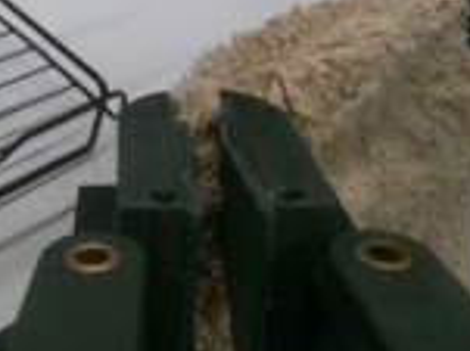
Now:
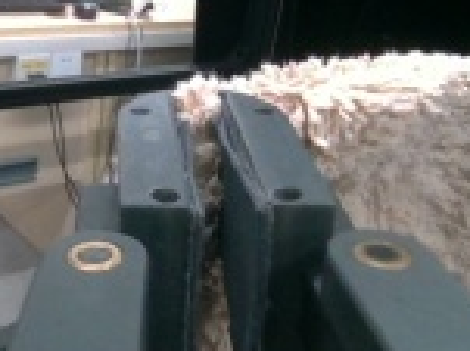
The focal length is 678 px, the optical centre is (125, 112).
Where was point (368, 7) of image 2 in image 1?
out of view
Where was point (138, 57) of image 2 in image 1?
out of view
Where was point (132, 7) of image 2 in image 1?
out of view
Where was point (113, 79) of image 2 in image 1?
out of view
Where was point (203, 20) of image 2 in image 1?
out of view
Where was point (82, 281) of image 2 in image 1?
on the gripper
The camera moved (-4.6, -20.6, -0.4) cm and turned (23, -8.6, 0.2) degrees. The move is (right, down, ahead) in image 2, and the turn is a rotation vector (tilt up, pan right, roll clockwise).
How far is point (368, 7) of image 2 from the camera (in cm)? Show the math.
In image 1: out of view, so can't triangulate
Depth by eye: about 142.3 cm
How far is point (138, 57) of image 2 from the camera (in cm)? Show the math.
In image 1: out of view, so can't triangulate
Depth by eye: about 166.3 cm
